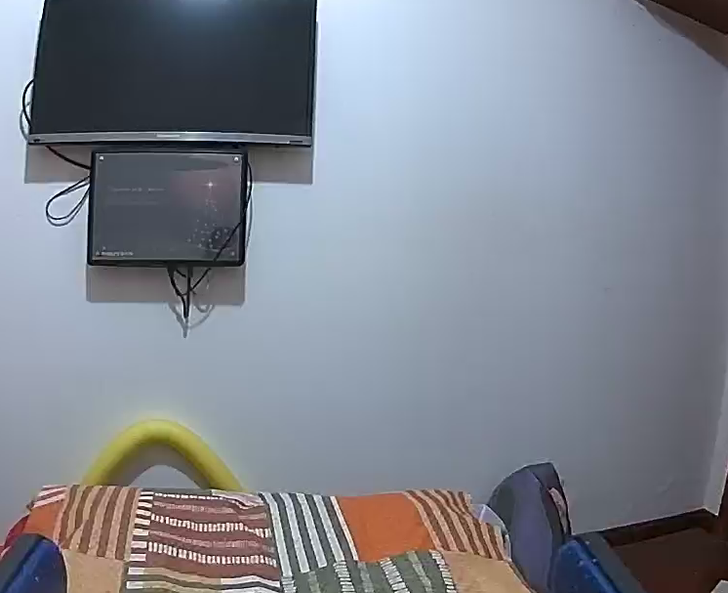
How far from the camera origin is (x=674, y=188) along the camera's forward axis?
1945mm

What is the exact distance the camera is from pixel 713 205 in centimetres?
201.3

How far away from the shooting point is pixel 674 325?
1980 millimetres

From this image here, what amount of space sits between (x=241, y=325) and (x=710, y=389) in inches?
70.63

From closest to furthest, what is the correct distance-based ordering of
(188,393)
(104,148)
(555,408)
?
1. (104,148)
2. (188,393)
3. (555,408)

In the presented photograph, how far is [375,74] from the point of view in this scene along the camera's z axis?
5.300 ft

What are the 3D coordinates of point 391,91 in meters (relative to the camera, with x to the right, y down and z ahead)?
(0.085, -0.581, 1.632)

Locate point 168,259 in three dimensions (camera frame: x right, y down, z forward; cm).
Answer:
(-47.5, -9.7, 141.6)

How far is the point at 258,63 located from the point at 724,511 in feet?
7.580

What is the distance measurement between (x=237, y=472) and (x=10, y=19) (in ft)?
4.703

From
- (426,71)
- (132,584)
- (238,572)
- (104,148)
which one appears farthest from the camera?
(426,71)

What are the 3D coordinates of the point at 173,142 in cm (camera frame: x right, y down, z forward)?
(-46.6, -39.4, 141.4)

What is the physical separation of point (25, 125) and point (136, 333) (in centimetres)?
64.2

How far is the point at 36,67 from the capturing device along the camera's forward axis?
1.289 meters

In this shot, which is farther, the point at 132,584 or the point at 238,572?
the point at 238,572

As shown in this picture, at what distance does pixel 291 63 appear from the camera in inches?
58.24

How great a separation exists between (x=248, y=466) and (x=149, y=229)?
27.24 inches

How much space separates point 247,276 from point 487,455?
90.7cm

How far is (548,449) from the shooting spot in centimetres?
185.4

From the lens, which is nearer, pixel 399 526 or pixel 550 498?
pixel 399 526

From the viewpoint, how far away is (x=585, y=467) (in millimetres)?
1910

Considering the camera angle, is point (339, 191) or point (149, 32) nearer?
point (149, 32)

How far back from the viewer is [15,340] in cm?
138.0
